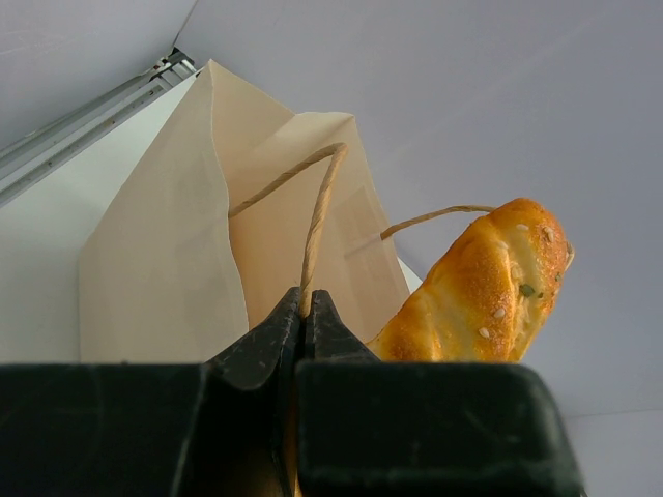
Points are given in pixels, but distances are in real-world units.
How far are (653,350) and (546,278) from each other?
32.88 inches

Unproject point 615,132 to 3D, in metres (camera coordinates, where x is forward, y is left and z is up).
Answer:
(0.542, -0.394, 0.163)

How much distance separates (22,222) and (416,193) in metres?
0.56

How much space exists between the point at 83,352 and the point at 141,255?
18.8cm

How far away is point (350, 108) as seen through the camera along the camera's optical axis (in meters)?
0.63

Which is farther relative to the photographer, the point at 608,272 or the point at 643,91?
the point at 608,272

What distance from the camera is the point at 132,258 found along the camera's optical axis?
0.926ft

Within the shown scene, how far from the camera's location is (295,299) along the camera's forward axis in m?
0.13

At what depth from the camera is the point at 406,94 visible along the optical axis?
1.948 ft

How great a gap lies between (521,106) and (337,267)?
1.414ft

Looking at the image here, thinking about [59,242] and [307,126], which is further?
[59,242]

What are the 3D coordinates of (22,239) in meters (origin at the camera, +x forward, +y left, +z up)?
(0.405, 0.303, 0.013)

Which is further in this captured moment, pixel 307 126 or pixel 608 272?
pixel 608 272

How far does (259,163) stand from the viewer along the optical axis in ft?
0.97

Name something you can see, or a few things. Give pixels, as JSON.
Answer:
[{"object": "bag", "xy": [155, 280]}]

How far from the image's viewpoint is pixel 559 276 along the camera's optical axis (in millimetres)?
175

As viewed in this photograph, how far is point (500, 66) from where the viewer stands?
1.742ft

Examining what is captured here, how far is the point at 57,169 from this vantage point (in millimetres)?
454
